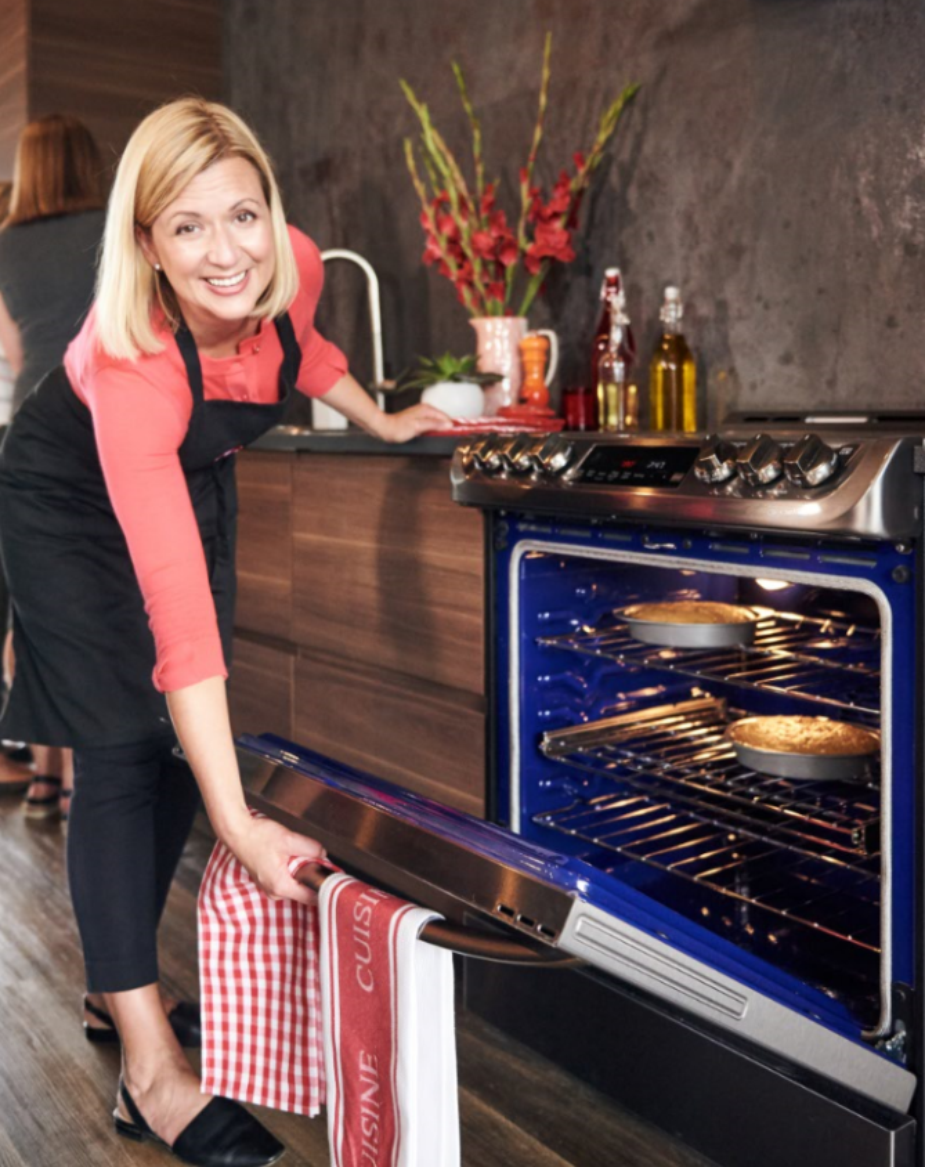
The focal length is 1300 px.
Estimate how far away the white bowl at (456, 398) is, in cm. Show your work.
Edges: (420, 400), (484, 400)
Real span across the line of sight ≈ 12.6 cm
Apparent span = 484 - 420 = 64 px
Distance = focal length · real span / apparent span = 1300 · 12.6 / 64 = 255.9 cm
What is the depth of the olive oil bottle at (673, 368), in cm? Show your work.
Edges: (673, 286), (673, 432)
Real span across the line of sight ≈ 26.9 cm
Apparent span = 432 - 286 = 146 px
Distance = focal length · real span / apparent span = 1300 · 26.9 / 146 = 239.5 cm
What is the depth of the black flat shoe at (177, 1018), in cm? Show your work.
Edges: (83, 1020), (201, 1026)
Real span across the line of sight ≈ 19.7 cm
Apparent span = √((201 - 83)² + (1026 - 1020)²) = 118 px
Distance = focal length · real span / apparent span = 1300 · 19.7 / 118 = 217.0 cm
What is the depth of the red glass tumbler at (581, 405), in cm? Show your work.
Edges: (579, 386), (579, 431)
Real span across the line of sight ≈ 8.8 cm
Apparent span = 431 - 386 = 45 px
Distance = focal length · real span / apparent span = 1300 · 8.8 / 45 = 254.2 cm
